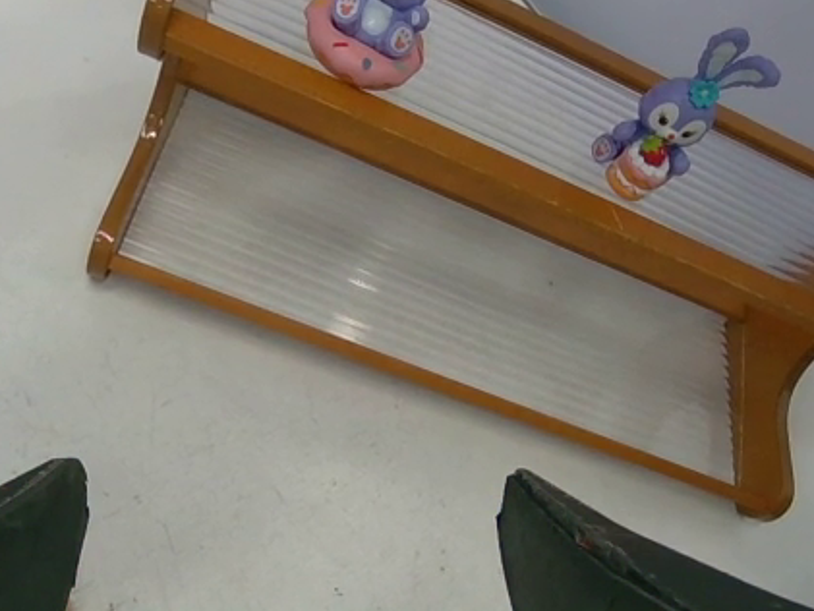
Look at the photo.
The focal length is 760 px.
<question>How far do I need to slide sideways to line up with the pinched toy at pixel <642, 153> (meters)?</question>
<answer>Right: 0.169 meters</answer>
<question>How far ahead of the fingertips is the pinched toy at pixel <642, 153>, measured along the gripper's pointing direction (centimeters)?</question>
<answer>26.1 centimeters</answer>
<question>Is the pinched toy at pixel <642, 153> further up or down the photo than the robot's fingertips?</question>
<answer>Up</answer>
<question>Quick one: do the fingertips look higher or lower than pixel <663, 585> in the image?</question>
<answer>Higher</answer>
